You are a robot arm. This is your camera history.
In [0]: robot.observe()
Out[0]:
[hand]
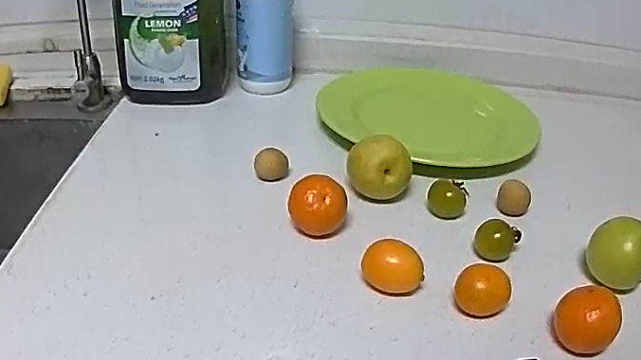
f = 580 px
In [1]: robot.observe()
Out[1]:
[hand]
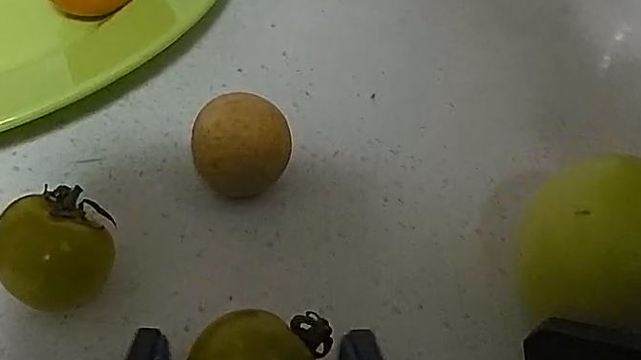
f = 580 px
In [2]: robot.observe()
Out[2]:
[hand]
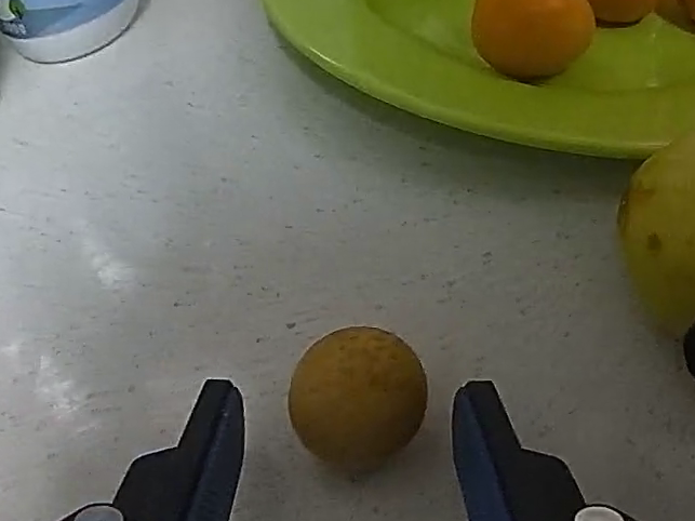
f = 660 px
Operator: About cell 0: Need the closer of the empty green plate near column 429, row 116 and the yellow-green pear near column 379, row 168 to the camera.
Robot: The nearer to the camera, of the empty green plate near column 429, row 116 and the yellow-green pear near column 379, row 168, is the yellow-green pear.
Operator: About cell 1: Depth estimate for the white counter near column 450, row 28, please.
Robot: From the lens, the white counter near column 450, row 28 is about 8.6 inches away.
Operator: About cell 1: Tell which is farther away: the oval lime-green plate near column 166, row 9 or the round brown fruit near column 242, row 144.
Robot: For the oval lime-green plate near column 166, row 9 versus the round brown fruit near column 242, row 144, the deeper object is the oval lime-green plate.
